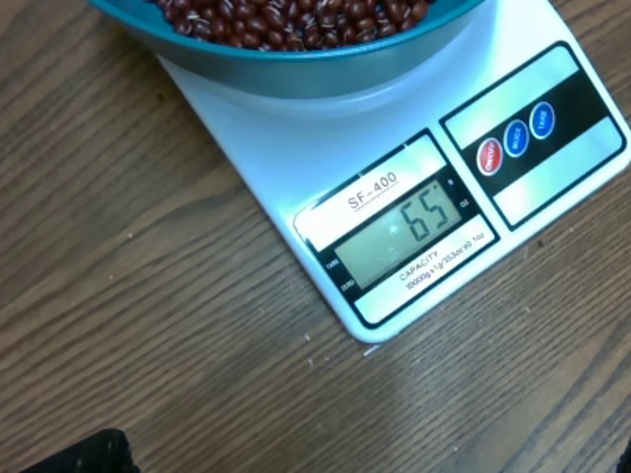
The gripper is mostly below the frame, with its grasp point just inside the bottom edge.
### How much further along its pointing direction must the tool tip go to reach the level of the white scale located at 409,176? Roughly is fine. Say it as you would aloud.
One hundred thirty-six millimetres

### How much further along its pointing direction must the tool tip go to reach the level of the display located at 409,226? Roughly is fine. Say it as you would aloud.
One hundred twenty-seven millimetres

### As viewed from the wrist camera, by how much is the white scale above or below the gripper's line? Roughly is fine. Say it as you would aloud.
Eighteen millimetres up

### Would you say the display located at 409,226 is left or right of the gripper?
Right

### What's the lateral misalignment of the white scale relative to the jaws? Roughly is fine. Say it as you would aloud.
Ten millimetres right

